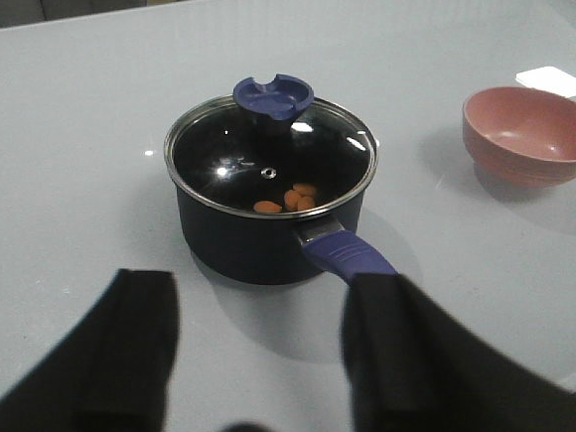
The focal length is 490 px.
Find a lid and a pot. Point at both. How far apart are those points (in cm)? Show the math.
Lid: pixel (288, 183), depth ≈ 46.6 cm
Pot: pixel (221, 144), depth ≈ 45.6 cm
Offset across the image ≈ 7.3 cm
Depth offset = 46.6 − 45.6 = 1.0 cm
Distance = √(offset across the image² + depth offset²) = √(7.3² + 1.0²) = 7.4 cm
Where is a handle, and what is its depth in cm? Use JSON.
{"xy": [339, 252], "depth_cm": 30.6}
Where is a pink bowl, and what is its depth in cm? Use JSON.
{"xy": [519, 129], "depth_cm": 54.3}
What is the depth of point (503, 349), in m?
0.36
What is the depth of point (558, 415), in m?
0.07
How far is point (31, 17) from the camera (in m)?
1.20
